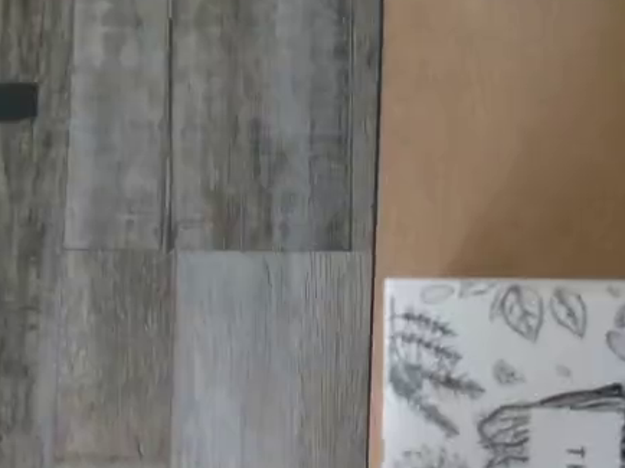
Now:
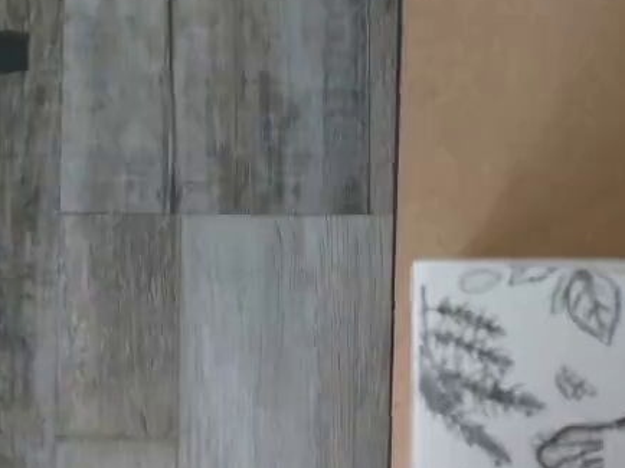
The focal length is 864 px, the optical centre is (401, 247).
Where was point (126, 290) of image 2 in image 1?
[123, 320]
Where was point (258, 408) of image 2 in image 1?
[245, 430]
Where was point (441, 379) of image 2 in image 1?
[405, 370]
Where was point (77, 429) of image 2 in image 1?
[74, 451]
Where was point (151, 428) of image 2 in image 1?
[145, 449]
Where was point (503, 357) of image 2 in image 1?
[454, 353]
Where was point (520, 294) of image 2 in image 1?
[467, 304]
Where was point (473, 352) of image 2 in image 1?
[430, 349]
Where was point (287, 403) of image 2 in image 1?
[272, 426]
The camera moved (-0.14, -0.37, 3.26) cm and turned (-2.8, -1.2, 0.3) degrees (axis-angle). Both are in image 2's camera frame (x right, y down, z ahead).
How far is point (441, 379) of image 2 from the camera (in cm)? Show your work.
Same point in image 1: (405, 370)
Lens distortion: small
With the camera's turn undone = (405, 370) rotated by (2.8, 1.2, -0.3) degrees = (424, 327)
Shift in y = 327 − 379 = -52 px
Pixels from centre = 327 − 247 = 80 px
Depth = (focal length × move down − pixels from centre × move ahead) / shift = (864 × (-0.37) − 80 × 3.26) / (-52) = (-319.68 − 260.8) / (-52) = -580.48 / (-52) = 11.2 cm
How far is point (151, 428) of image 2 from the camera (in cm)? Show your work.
Same point in image 1: (145, 449)
Lens distortion: small
With the camera's turn undone = (145, 449) rotated by (2.8, 1.2, -0.3) degrees = (168, 405)
Shift in y = 405 − 428 = -23 px
Pixels from centre = 405 − 247 = 158 px
Depth = (focal length × move down − pixels from centre × move ahead) / shift = (864 × (-0.37) − 158 × 3.26) / (-23) = (-319.68 − 515.08) / (-23) = -834.76 / (-23) = 36.3 cm
